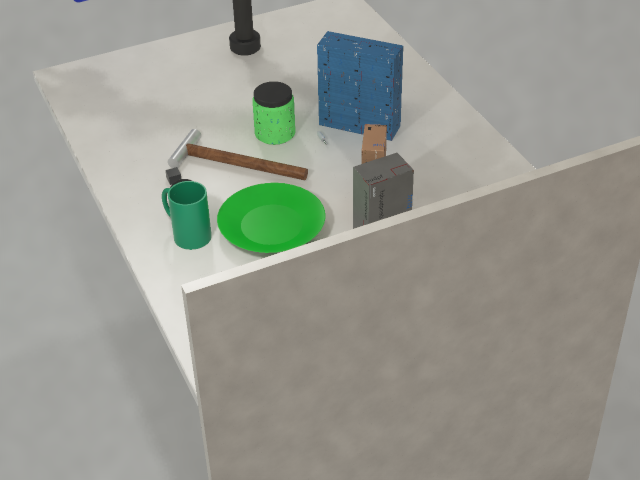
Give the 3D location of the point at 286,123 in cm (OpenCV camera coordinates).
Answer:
(-7.0, -24.5, 232.0)

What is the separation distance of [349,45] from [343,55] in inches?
0.96

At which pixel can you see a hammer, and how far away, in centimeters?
[231,158], 228.4 centimeters

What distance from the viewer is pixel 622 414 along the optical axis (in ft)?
8.630

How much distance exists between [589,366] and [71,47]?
2423mm

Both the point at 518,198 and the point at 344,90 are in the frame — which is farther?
the point at 344,90

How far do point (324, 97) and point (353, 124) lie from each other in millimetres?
85

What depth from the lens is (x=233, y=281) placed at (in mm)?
1622

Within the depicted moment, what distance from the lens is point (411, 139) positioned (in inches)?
92.79

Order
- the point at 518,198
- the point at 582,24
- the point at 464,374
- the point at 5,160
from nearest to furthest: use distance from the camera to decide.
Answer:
the point at 518,198 → the point at 464,374 → the point at 5,160 → the point at 582,24

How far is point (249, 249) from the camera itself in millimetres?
2067

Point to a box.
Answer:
(359, 83)

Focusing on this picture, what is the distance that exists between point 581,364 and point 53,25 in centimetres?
259.8

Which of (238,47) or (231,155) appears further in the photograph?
(238,47)

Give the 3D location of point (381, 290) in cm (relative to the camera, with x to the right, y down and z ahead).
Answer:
(9.9, 8.1, 178.0)

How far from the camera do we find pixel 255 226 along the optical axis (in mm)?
2147

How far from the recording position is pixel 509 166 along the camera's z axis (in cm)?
228.0

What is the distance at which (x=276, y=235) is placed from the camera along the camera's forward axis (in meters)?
2.126

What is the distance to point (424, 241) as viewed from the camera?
1.753 metres
